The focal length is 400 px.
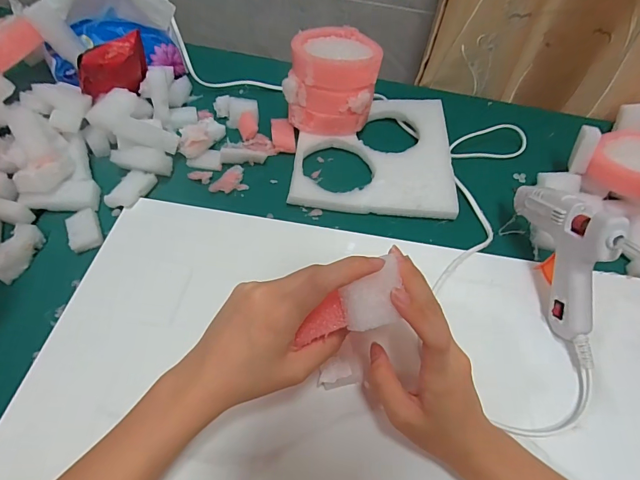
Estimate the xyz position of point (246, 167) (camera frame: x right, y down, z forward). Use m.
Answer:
(-0.084, -0.083, 0.453)

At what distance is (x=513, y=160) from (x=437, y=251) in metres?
0.191

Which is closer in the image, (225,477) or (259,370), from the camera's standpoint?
(259,370)

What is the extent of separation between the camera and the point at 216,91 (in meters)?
0.526

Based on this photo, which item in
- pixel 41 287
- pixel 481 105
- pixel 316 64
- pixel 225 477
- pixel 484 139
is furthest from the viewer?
pixel 481 105

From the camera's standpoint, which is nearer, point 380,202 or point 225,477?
point 225,477

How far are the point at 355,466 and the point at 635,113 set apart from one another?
479mm

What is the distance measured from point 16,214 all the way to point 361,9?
0.545 meters

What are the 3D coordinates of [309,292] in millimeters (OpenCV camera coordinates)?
(-6, 30, 221)

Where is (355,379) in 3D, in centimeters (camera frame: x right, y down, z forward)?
(2.7, 10.7, 30.3)

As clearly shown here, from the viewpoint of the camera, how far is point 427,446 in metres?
0.254

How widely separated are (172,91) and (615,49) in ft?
1.839

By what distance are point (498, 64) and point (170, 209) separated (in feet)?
1.485

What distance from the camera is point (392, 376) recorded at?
0.264m

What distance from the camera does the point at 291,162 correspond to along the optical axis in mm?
457

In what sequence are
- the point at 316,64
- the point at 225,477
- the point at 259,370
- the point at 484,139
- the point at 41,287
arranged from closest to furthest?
the point at 259,370 < the point at 225,477 < the point at 41,287 < the point at 316,64 < the point at 484,139

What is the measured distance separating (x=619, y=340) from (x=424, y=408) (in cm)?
21.9

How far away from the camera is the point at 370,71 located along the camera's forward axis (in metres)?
0.417

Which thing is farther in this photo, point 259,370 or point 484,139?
point 484,139

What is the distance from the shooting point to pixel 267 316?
23.0 cm

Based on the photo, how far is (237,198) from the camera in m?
0.426

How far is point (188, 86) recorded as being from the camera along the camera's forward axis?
20.32 inches

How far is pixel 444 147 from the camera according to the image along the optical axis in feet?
1.499
